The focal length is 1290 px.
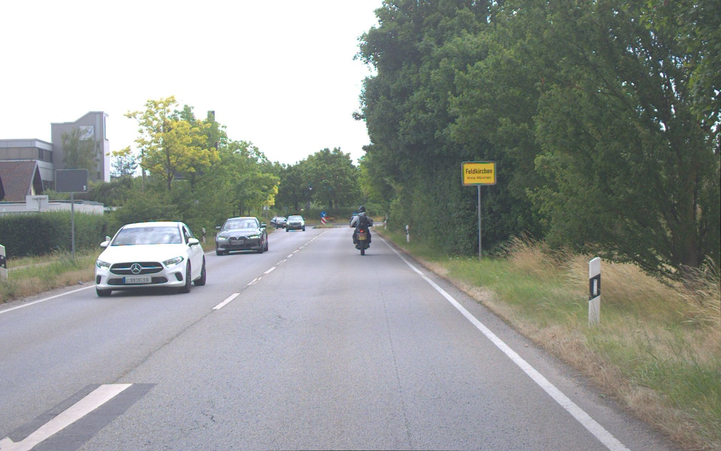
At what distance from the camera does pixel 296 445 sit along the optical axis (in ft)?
27.3

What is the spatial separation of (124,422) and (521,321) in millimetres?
9000

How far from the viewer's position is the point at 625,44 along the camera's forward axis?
1787cm

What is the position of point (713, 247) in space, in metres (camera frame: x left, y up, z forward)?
(-5.43, -0.41, 19.67)

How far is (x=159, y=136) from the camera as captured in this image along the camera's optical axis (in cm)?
6005

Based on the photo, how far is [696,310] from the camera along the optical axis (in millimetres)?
16239

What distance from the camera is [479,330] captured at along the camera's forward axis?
1633cm

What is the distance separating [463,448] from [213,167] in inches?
2489

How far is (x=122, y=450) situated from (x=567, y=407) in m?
3.58

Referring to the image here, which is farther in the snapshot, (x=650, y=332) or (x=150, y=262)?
(x=150, y=262)

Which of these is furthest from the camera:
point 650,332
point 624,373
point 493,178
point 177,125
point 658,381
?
point 177,125

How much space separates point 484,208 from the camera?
39.1 meters

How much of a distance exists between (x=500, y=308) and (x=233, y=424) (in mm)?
11073

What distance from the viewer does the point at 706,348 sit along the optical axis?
43.6 feet

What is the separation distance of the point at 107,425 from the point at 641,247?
1211cm

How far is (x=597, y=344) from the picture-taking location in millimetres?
12960

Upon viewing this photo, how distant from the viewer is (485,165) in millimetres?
36662

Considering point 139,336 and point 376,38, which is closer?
point 139,336

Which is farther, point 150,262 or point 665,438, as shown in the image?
point 150,262

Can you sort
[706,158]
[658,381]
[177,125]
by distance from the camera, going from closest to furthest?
[658,381] → [706,158] → [177,125]

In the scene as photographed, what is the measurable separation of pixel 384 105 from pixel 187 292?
67.1ft

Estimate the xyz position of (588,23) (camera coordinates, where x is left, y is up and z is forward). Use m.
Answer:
(-3.21, 2.73, 17.93)

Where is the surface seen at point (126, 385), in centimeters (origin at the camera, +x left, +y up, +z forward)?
(199, -141, 1110)
